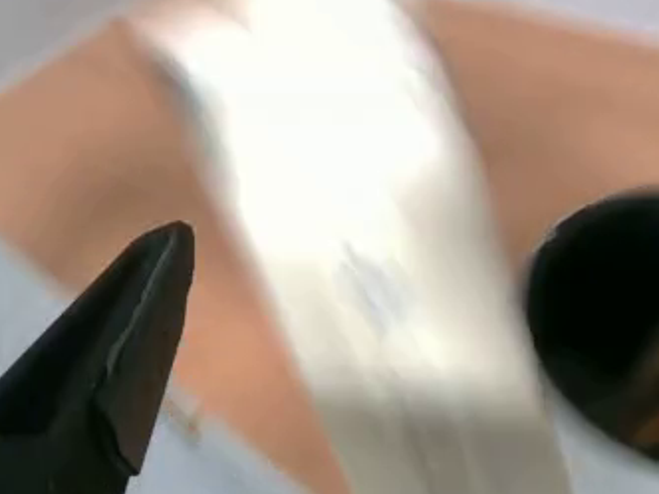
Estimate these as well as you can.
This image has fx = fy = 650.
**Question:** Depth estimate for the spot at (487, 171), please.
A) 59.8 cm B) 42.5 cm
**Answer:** A)

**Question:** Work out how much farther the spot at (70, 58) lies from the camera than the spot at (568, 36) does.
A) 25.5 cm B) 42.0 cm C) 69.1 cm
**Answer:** A)

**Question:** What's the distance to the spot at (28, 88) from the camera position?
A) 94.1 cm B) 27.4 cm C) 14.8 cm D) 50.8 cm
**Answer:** A)

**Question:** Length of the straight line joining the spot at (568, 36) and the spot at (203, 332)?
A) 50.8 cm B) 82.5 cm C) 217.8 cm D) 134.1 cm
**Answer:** A)

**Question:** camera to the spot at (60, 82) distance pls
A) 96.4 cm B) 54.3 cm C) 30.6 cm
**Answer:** A)

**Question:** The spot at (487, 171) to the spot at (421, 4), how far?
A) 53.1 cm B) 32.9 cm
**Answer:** B)

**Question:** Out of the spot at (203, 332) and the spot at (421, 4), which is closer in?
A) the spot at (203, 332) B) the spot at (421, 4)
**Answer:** A)

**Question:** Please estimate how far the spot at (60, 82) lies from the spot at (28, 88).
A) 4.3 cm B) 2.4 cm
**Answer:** A)

